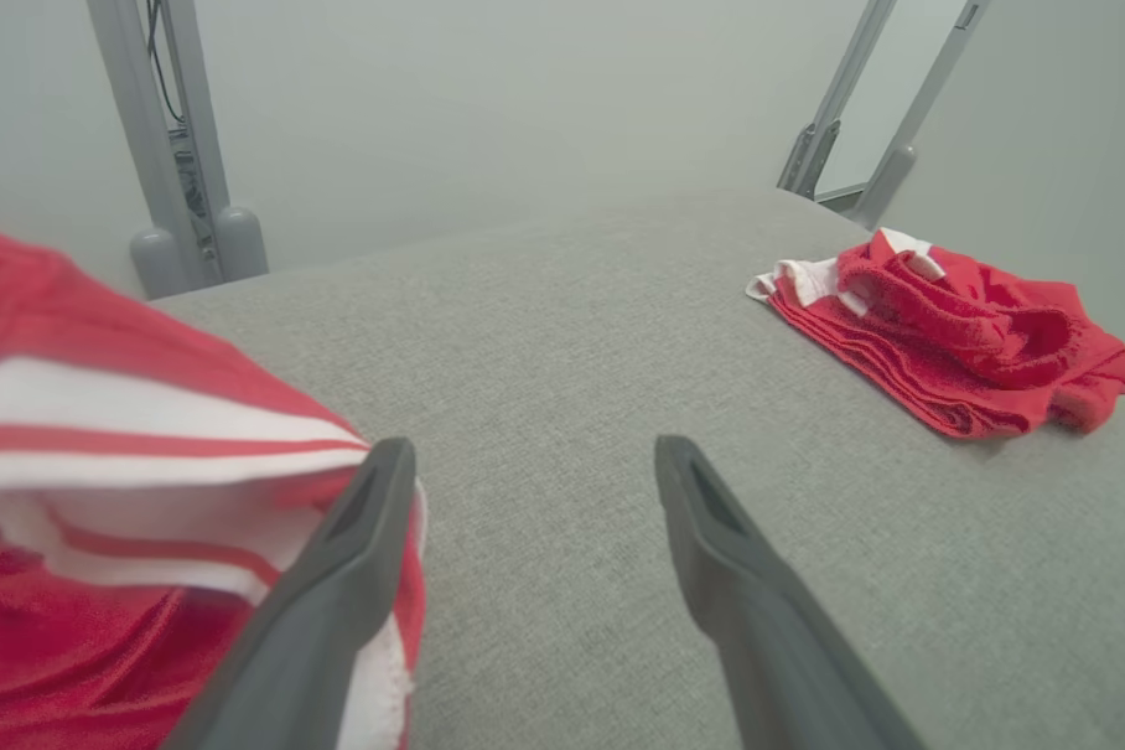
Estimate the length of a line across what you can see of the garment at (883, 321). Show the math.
True size ≈ 20.5 cm
Edge pixels: (752, 281), (1121, 394)
Apparent size = √((1121 − 752)² + (394 − 281)²) = 386 px
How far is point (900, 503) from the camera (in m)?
0.253
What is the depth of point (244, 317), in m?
0.287
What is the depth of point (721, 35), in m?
0.789
